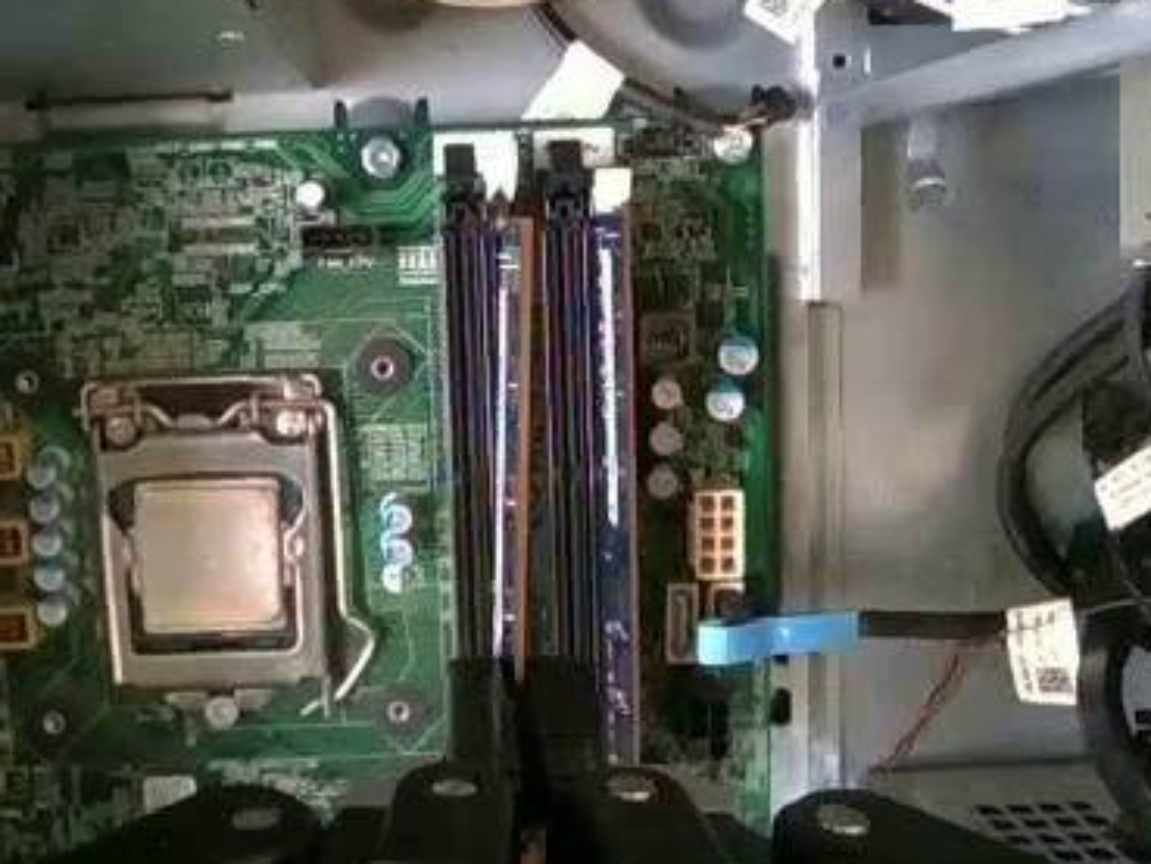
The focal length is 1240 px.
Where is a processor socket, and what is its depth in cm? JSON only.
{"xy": [216, 519], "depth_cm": 25.7}
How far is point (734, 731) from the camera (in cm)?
26.8
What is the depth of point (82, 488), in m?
0.26
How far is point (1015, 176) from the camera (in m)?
0.27
